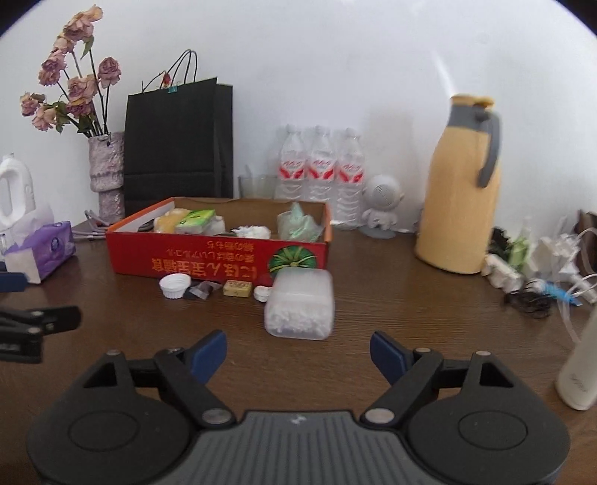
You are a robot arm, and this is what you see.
How far is it from the surface at [272, 338] over to the table near [410, 317]?
Answer: 16.6 cm
What depth does the camera see the table near [410, 317] at?
Answer: 31.1 cm
Between the surface at [411, 220] and the surface at [112, 373], how far is it?
Answer: 66.2 cm
From the surface at [448, 275], how far is the surface at [414, 78]?
Answer: 44.6 cm
What's the spatial distance between the surface at [268, 165] and the surface at [202, 66]?
Answer: 31.1 cm
Which object lies further away from the lens, the surface at [202, 66] or the surface at [448, 275]?
Answer: the surface at [202, 66]
